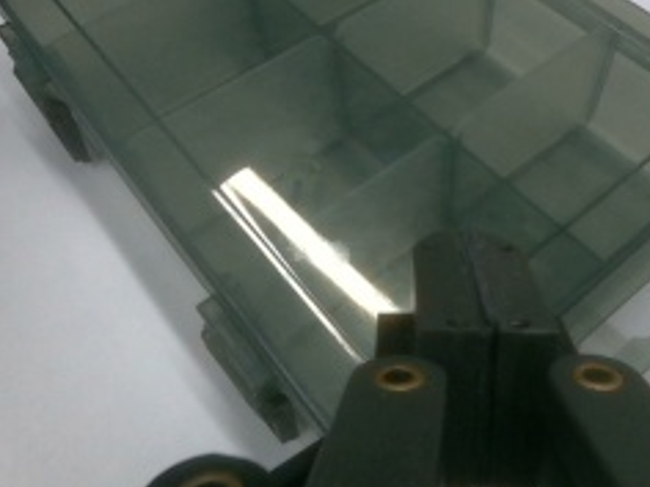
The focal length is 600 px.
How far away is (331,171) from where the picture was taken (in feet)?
0.628

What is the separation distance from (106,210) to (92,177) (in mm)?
15

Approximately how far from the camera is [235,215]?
13.6cm

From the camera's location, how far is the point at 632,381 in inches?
2.57

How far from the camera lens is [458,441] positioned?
7.6cm

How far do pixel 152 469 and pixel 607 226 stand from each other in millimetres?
122

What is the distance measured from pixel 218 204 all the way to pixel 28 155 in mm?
109

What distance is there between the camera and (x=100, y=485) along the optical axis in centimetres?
15.4

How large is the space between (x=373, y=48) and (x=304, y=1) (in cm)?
5.0

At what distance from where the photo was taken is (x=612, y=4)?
0.522 feet

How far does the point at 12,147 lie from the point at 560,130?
0.183 metres

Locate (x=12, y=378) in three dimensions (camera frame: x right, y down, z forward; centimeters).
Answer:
(-8.2, 3.6, 17.2)

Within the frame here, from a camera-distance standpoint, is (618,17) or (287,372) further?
(618,17)

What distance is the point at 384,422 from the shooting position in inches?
2.44

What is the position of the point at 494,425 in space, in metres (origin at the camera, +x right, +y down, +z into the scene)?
(0.022, 0.024, 0.075)

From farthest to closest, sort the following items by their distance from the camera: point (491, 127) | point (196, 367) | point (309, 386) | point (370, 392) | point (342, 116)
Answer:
point (342, 116) > point (196, 367) > point (491, 127) > point (309, 386) > point (370, 392)

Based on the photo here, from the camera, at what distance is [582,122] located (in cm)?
18.6

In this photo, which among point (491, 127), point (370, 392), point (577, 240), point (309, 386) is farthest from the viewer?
point (491, 127)

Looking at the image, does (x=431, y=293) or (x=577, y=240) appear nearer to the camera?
(x=431, y=293)

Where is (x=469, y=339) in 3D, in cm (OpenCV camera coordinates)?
(1.9, 1.2, 7.5)

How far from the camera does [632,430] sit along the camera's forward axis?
57 mm

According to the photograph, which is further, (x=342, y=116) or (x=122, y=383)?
(x=342, y=116)

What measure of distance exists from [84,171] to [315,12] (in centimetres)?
9.7
